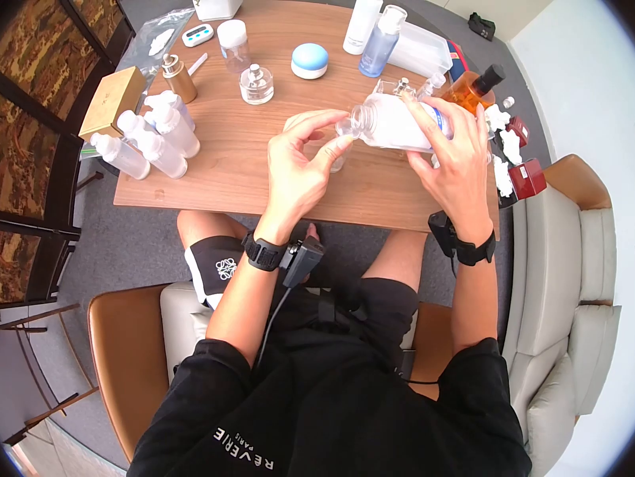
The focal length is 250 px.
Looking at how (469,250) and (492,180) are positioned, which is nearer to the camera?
(469,250)

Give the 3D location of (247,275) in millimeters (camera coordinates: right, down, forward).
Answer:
(-86, 46, 292)

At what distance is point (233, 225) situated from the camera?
0.528 meters

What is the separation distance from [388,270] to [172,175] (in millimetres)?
518

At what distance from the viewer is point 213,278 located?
46.9 cm

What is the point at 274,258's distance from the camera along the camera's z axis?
282 millimetres

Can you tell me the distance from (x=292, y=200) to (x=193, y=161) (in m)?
0.214

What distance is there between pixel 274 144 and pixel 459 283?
0.312 meters

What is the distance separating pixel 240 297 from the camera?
0.297 m

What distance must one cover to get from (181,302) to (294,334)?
32.0cm

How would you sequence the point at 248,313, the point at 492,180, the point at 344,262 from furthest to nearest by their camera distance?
1. the point at 344,262
2. the point at 492,180
3. the point at 248,313

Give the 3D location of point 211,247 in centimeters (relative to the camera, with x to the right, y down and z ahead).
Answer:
(-23.0, 1.9, 49.8)

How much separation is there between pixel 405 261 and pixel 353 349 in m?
0.288

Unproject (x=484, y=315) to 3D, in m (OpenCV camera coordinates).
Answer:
(0.251, 0.114, 0.292)

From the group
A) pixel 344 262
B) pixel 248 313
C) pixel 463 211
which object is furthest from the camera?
pixel 344 262

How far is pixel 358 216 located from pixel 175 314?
505 millimetres

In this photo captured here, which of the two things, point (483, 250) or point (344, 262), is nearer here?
point (483, 250)

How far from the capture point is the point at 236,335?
0.306 m

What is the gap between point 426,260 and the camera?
1.010 metres

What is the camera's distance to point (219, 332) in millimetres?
308

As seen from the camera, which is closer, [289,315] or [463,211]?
[463,211]

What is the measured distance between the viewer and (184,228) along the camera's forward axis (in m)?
0.500

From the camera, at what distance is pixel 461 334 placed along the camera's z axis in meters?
0.323
